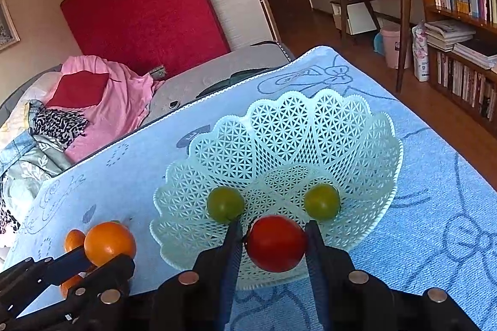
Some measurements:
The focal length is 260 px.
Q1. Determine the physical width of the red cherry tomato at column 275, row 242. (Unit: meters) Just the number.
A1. 0.026

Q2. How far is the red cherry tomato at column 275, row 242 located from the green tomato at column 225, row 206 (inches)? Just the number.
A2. 5.0

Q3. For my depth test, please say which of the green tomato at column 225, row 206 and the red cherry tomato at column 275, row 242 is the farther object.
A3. green tomato

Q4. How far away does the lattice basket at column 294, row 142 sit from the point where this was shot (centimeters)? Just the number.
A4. 28.4

